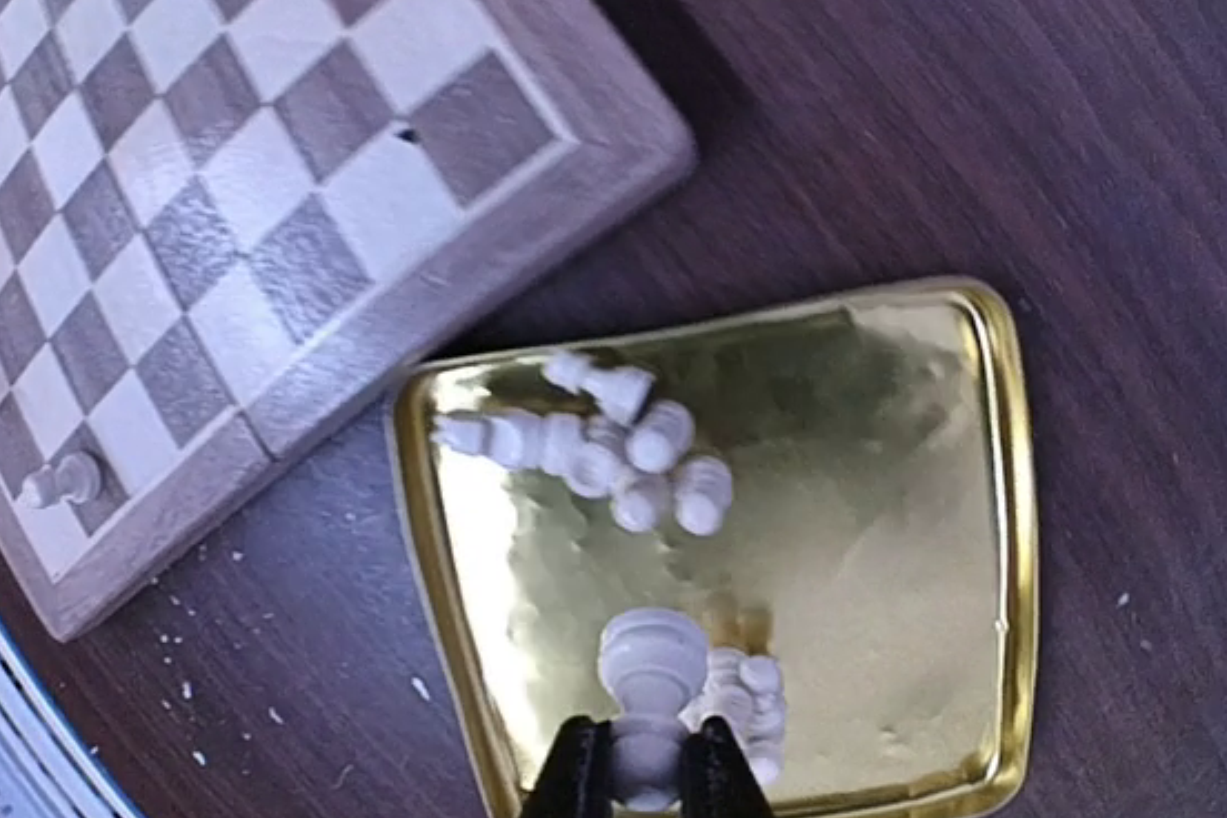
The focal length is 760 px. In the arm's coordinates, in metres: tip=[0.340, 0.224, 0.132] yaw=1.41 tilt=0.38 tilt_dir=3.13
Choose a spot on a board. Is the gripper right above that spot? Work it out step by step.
Board: pixel (272, 98)
Going straight down, the gripper lands at: (672, 519)
Offset right in the picture ~ -0.107 m
Offset up in the picture ~ 0.119 m
Picture right, in the arm's axes = (cos(yaw), sin(yaw)) = (cos(1.41), sin(1.41)) = (0.160, 0.987)
Picture up, in the arm's axes = (-sin(yaw), cos(yaw)) = (-0.987, 0.160)
Move = offset right * picture right + offset up * picture up = -0.107 * (0.160, 0.987) + 0.119 * (-0.987, 0.160) = (-0.135, -0.087) m
Goal = tip + move = (0.340, 0.224) + (-0.135, -0.087) = (0.205, 0.137) m
Length of the move = sqrt((-0.135)**2 + (-0.087)**2) = 0.161 m
Lined up (within 0.02 m)? 0.161 >= 0.02, so no
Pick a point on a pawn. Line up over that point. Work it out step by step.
Pawn: pixel (74, 481)
Going straight down, the gripper lands at: (672, 519)
Offset right in the picture ~ -0.187 m
Offset up in the picture ~ 0.010 m
Picture right, in the arm's axes = (cos(yaw), sin(yaw)) = (cos(1.41), sin(1.41)) = (0.160, 0.987)
Picture up, in the arm's axes = (-sin(yaw), cos(yaw)) = (-0.987, 0.160)
Move = offset right * picture right + offset up * picture up = -0.187 * (0.160, 0.987) + 0.010 * (-0.987, 0.160) = (-0.040, -0.183) m
Goal = tip + move = (0.340, 0.224) + (-0.040, -0.183) = (0.300, 0.041) m
Length of the move = sqrt((-0.040)**2 + (-0.183)**2) = 0.187 m
Lined up before the move (within 0.02 m)? 0.187 >= 0.02, so no
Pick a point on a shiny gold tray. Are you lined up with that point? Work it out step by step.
Shiny gold tray: pixel (874, 559)
Going straight down, the gripper lands at: (672, 519)
Offset right in the picture ~ 0.059 m
Offset up in the picture ~ -0.015 m
Picture right, in the arm's axes = (cos(yaw), sin(yaw)) = (cos(1.41), sin(1.41)) = (0.160, 0.987)
Picture up, in the arm's axes = (-sin(yaw), cos(yaw)) = (-0.987, 0.160)
Move = offset right * picture right + offset up * picture up = 0.059 * (0.160, 0.987) + (-0.015) * (-0.987, 0.160) = (0.024, 0.056) m
Goal = tip + move = (0.340, 0.224) + (0.024, 0.056) = (0.364, 0.280) m
Length of the move = sqrt(0.024**2 + 0.056**2) = 0.061 m
Lined up (within 0.02 m)? 0.061 >= 0.02, so no
